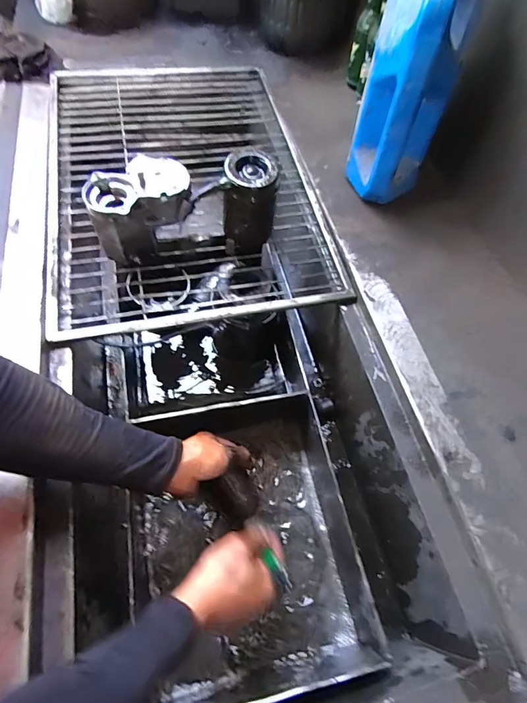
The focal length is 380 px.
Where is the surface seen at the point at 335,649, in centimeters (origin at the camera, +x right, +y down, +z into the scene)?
(9.5, 39.2, 49.6)

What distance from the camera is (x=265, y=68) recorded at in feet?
2.69

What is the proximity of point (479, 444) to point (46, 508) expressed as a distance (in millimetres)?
497

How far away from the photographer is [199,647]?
495 millimetres

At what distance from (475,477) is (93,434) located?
1.372ft

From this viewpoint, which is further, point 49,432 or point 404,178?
point 404,178

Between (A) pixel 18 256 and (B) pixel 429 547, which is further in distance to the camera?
(A) pixel 18 256

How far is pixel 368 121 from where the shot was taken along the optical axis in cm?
57.3

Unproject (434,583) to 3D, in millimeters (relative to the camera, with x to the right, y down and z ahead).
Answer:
(199, 269, 438)

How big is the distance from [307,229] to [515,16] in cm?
36.6

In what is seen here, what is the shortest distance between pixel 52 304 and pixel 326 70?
0.75m

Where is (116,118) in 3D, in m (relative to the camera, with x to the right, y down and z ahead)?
(-0.278, -0.439, 0.710)

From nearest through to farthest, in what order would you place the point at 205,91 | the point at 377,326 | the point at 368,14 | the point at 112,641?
1. the point at 112,641
2. the point at 377,326
3. the point at 368,14
4. the point at 205,91

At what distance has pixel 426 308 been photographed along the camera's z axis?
21.39 inches

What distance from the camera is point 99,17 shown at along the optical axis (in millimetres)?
887

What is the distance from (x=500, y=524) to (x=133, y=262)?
1.860 ft

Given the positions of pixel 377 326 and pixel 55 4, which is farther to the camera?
pixel 55 4

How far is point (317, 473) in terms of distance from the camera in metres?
0.60

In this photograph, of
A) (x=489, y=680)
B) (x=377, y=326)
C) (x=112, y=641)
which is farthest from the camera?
(x=377, y=326)

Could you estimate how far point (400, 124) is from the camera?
20.37 inches

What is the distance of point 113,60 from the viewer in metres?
0.82

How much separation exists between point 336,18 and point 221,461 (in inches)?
35.27

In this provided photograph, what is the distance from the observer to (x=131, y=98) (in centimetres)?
76.2
